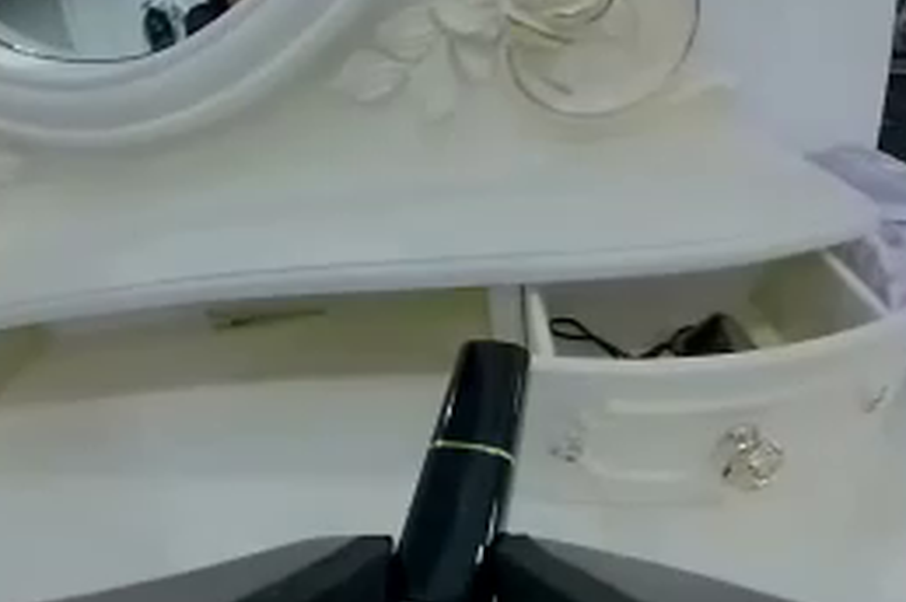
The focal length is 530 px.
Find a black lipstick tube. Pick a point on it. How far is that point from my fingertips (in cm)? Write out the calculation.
Where the fingertips would meet: at (416, 529), depth ~ 10.7 cm
Black lipstick tube: at (459, 460), depth ~ 11.8 cm
Ahead = object depth - fingertip depth = 11.8 - 10.7 = 1.1 cm
Right of the fingertips ~ 0.9 cm
Down from the fingertips ~ -1.2 cm
Total distance = sqrt(ahead**2 + right**2 + down**2) = sqrt(1.1**2 + 0.9**2 + (-1.2)**2) = 1.9 cm
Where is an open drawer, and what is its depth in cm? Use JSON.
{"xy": [732, 411], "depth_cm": 17.0}
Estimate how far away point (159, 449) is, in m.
0.27
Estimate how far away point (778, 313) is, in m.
0.25
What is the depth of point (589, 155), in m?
0.29
